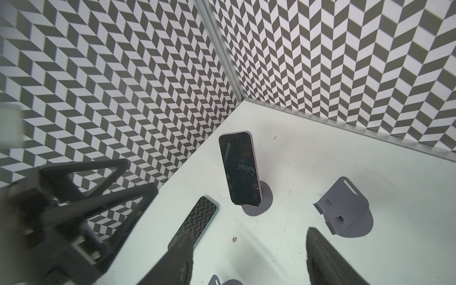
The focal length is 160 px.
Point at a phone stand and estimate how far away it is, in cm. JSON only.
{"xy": [342, 206], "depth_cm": 26.6}
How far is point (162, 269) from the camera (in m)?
0.065
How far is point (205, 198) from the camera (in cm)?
44.7
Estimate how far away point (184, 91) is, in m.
0.573
